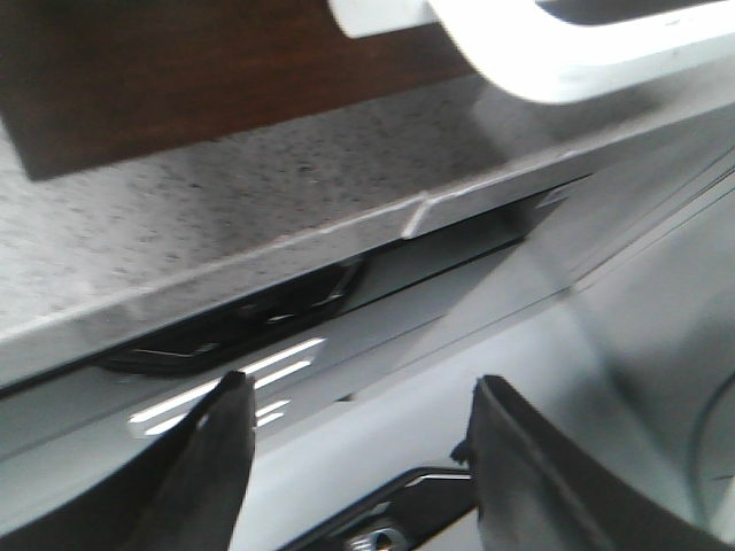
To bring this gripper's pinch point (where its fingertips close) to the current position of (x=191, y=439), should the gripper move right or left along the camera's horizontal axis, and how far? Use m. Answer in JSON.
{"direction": "left", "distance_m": 0.026}

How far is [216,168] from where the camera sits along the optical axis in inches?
9.76

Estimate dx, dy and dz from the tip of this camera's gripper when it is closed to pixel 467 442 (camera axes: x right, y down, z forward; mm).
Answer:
(21, 7, 4)

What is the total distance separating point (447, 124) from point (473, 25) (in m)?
0.192

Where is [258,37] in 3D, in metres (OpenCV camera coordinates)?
(-0.054, -0.107, 0.283)

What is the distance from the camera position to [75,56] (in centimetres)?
24.7

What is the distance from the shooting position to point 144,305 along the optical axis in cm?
23.1

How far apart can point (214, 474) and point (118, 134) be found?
0.195 m

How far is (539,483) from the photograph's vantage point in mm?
80

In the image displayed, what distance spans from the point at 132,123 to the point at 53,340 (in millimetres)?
95

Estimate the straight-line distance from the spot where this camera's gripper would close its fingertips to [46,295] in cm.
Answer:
15.2

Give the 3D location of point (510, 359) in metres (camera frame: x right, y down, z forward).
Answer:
(0.248, 0.188, 0.991)

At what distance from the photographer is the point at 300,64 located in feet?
0.933

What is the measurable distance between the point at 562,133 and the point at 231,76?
0.179m

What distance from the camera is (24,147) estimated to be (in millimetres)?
228

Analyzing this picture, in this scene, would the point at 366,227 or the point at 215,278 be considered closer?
the point at 215,278

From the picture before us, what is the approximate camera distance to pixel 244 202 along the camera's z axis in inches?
9.64

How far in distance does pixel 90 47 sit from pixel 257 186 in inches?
3.73

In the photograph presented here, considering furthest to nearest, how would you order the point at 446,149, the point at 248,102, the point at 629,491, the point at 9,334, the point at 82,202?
the point at 446,149
the point at 248,102
the point at 82,202
the point at 9,334
the point at 629,491

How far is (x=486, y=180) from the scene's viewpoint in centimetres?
28.6

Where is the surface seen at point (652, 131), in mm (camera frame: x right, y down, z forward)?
(174, -74, 350)

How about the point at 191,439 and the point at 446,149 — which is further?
the point at 446,149

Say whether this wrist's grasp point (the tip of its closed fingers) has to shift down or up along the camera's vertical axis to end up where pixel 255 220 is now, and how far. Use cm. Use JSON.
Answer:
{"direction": "up", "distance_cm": 4.7}

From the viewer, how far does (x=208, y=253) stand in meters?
0.232

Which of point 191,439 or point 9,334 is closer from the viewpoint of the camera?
point 191,439

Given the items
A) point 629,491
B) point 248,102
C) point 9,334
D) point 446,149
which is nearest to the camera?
point 629,491

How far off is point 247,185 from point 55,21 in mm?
106
